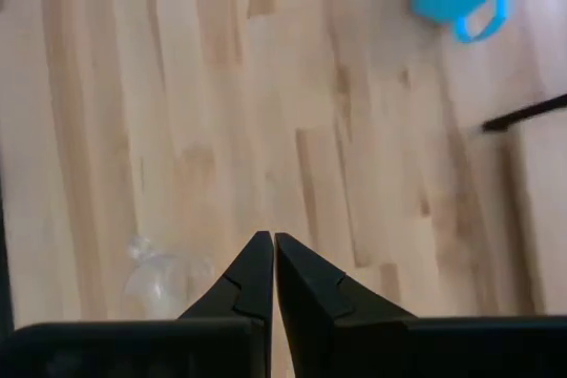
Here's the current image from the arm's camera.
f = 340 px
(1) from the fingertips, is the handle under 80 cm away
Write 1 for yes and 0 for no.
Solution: 1
